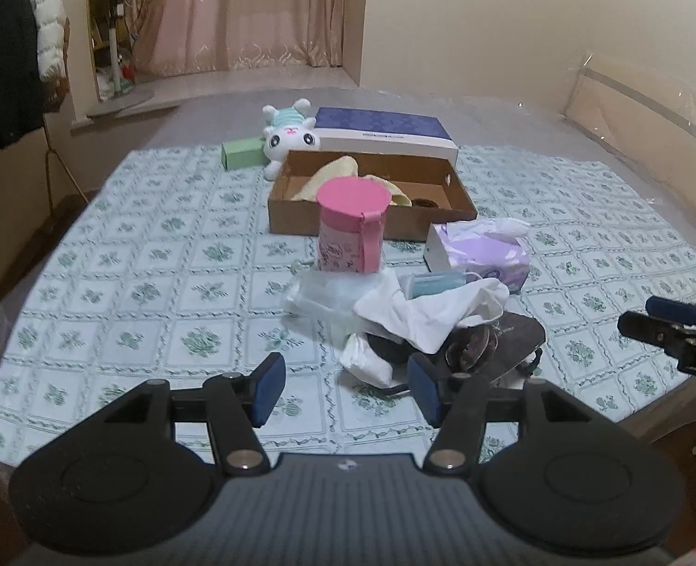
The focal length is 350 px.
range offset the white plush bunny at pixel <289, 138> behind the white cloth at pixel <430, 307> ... 30.6 cm
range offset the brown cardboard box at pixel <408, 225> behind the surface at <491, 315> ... 17.8 cm
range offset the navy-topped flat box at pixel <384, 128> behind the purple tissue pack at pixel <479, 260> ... 36.6 cm
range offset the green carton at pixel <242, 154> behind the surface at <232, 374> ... 60.9 cm
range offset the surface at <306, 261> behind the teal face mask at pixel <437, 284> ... 11.2 cm
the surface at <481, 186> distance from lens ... 73.1 cm
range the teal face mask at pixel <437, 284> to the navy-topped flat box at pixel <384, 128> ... 56.2 cm
